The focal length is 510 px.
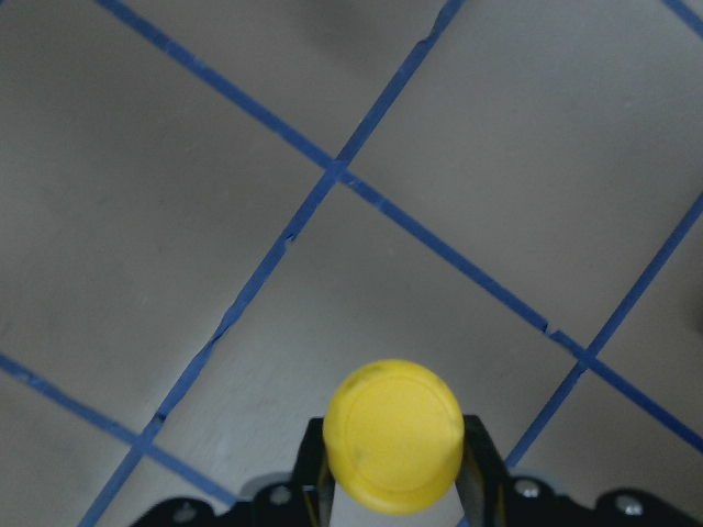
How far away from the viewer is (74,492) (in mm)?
367

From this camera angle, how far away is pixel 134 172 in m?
0.343

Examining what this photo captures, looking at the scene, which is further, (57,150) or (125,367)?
(125,367)

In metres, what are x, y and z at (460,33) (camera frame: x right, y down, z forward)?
(0.076, -0.163, 0.357)

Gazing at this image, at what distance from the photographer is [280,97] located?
1.142ft

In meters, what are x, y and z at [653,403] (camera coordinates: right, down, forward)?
(0.245, 0.113, 0.415)

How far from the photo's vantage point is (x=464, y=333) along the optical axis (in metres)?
0.387

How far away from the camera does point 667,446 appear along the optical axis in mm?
421

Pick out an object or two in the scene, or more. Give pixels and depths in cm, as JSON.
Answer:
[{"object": "cap", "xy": [398, 434], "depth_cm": 14.0}]

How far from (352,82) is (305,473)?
0.289 meters

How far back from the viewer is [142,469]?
371 mm

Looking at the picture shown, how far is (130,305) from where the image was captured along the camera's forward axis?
0.354 meters

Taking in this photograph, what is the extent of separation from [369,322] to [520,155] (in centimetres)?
16.5

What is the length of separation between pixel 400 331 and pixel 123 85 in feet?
0.835

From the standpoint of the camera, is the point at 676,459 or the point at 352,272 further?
the point at 676,459

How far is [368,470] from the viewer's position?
0.449 ft

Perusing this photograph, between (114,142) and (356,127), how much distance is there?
0.533 feet

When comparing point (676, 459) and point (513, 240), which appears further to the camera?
point (676, 459)
